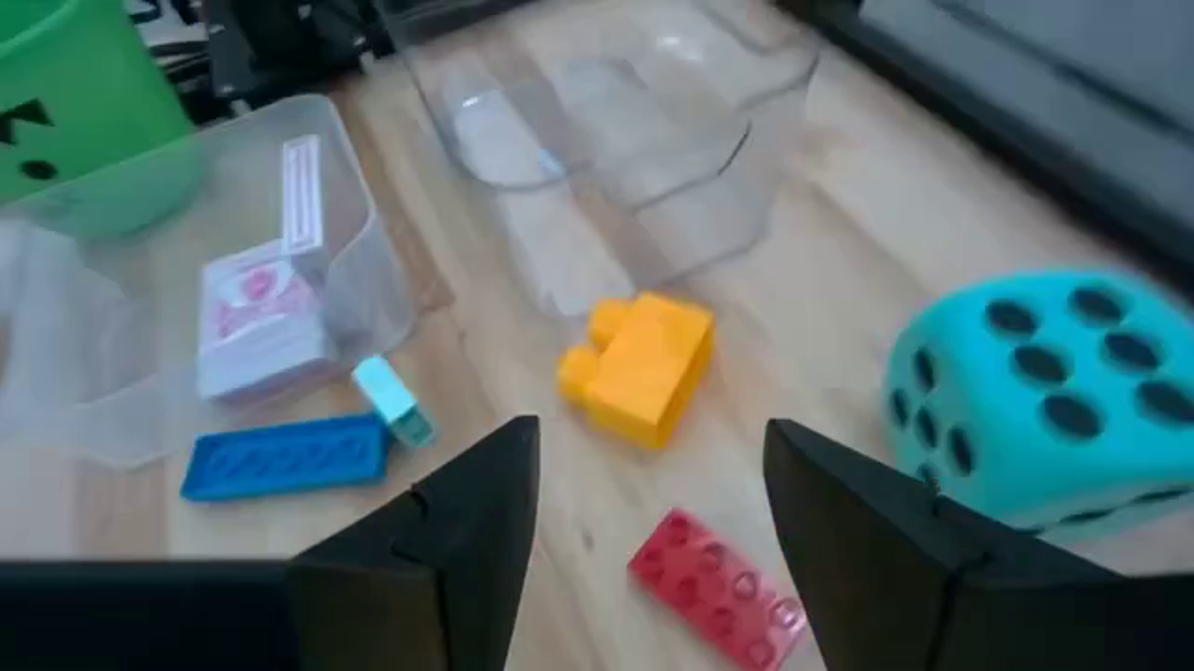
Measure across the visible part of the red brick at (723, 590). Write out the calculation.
Physical span ≈ 3.2 cm
Endpoints: (692, 630), (747, 561)
Span in pixels = √((747 - 692)² + (630 - 561)²) = 88 px
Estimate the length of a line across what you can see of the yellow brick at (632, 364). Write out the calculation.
Physical span ≈ 7.0 cm
Endpoints: (599, 429), (667, 298)
Span in pixels = √((667 - 599)² + (429 - 298)²) = 148 px
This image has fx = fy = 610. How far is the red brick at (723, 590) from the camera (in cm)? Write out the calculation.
Distance = focal length · physical span / span in pixels = 610 · 3.2 / 88 = 22.2 cm
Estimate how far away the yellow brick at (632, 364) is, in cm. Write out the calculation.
Distance = focal length · physical span / span in pixels = 610 · 7.0 / 148 = 28.9 cm
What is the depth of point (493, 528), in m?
0.075
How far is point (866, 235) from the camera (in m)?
0.342
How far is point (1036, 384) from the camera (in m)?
0.194
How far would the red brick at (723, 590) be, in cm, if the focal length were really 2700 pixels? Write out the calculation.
Distance = focal length · physical span / span in pixels = 2700 · 3.2 / 88 = 98.2 cm
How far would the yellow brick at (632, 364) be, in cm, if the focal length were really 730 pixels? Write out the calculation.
Distance = focal length · physical span / span in pixels = 730 · 7.0 / 148 = 34.5 cm
